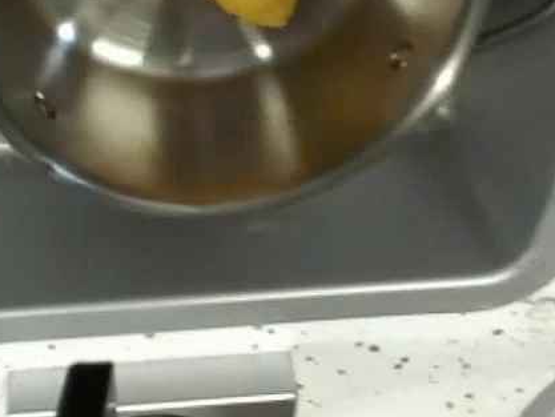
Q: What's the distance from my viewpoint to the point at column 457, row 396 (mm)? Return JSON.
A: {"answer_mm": 338}
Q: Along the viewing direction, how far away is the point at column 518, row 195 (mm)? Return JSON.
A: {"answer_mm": 288}
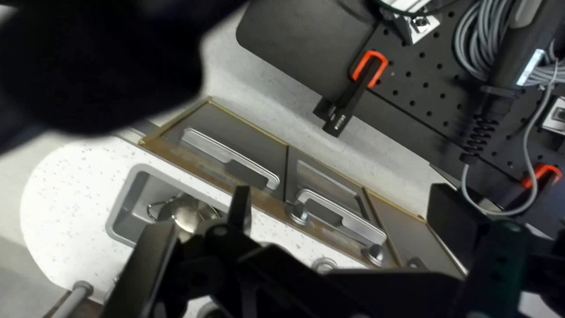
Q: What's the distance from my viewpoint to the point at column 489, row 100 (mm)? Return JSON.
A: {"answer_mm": 384}
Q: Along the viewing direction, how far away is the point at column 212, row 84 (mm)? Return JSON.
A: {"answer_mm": 1236}
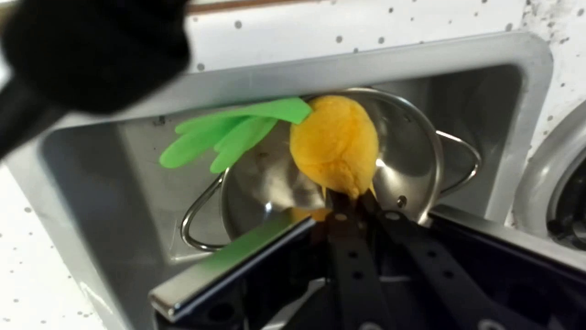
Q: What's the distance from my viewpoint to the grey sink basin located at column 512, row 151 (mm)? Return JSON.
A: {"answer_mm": 179}
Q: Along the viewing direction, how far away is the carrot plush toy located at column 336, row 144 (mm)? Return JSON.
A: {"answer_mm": 148}
